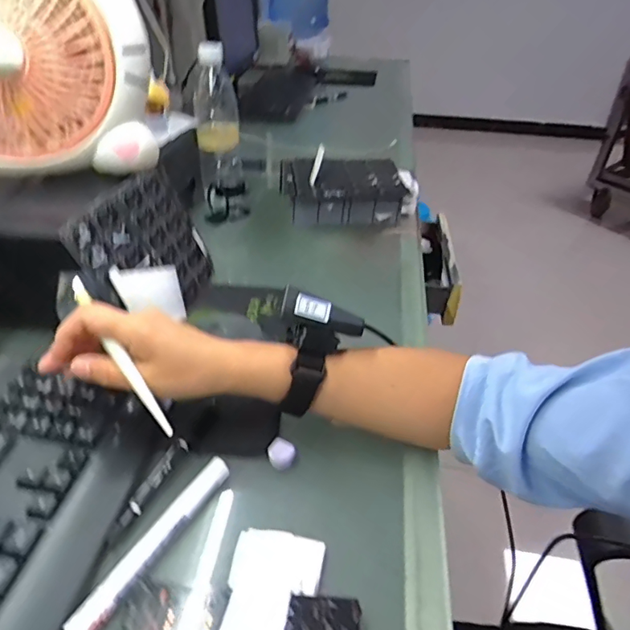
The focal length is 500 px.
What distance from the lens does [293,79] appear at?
1419 mm

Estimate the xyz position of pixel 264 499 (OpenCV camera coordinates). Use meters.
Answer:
(-0.039, 0.145, 0.390)

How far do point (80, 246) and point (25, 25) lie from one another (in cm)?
20.9

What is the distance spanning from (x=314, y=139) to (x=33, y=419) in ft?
4.341

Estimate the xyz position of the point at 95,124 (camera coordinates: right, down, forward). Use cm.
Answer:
(-23.2, -20.2, 52.5)

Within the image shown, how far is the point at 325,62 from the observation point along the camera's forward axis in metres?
2.168

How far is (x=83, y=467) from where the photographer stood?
1.231 ft

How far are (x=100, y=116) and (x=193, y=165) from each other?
26.3 cm

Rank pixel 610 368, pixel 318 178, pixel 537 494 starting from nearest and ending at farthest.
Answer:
1. pixel 610 368
2. pixel 537 494
3. pixel 318 178

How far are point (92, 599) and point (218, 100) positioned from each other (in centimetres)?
63.2

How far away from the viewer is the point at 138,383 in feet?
1.183

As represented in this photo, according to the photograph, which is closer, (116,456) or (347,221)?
(116,456)

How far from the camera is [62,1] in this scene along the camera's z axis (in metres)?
0.461

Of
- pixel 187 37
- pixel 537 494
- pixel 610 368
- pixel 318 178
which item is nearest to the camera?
pixel 610 368

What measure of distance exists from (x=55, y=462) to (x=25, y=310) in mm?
203

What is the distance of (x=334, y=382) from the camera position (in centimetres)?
40.2

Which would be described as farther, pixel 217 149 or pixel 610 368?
pixel 217 149

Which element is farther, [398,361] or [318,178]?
[318,178]

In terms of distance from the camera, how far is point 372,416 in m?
0.409

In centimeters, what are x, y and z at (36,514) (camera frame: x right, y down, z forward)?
(-18.9, 13.6, 33.8)

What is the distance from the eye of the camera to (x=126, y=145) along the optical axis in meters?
0.545

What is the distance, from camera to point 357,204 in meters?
0.744

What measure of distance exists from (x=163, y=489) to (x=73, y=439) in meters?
0.080
